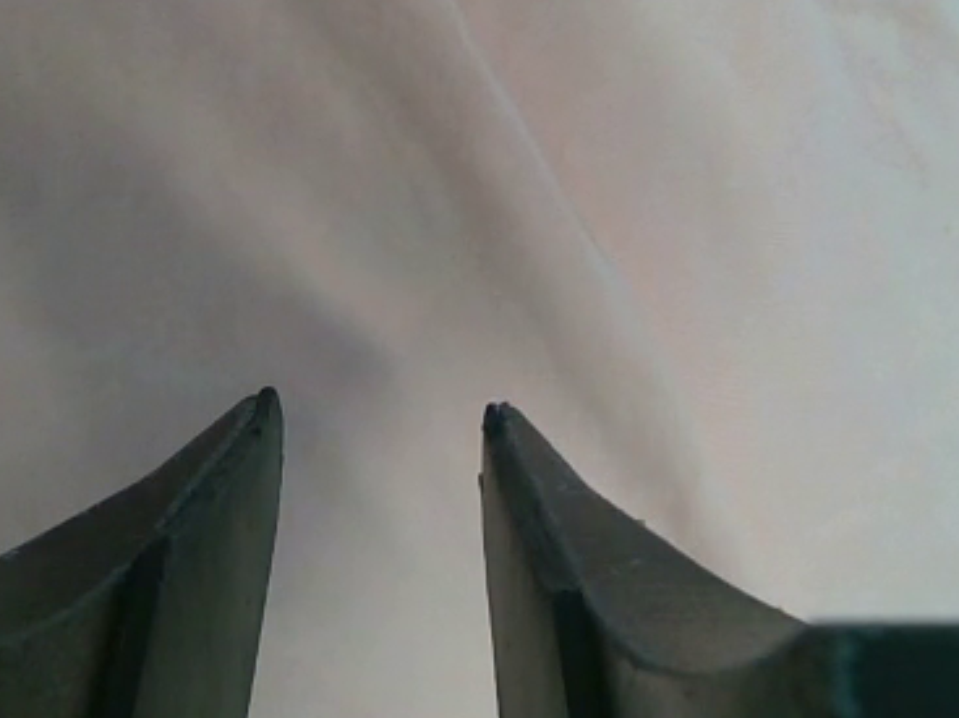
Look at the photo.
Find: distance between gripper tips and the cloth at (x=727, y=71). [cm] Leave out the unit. 11.0
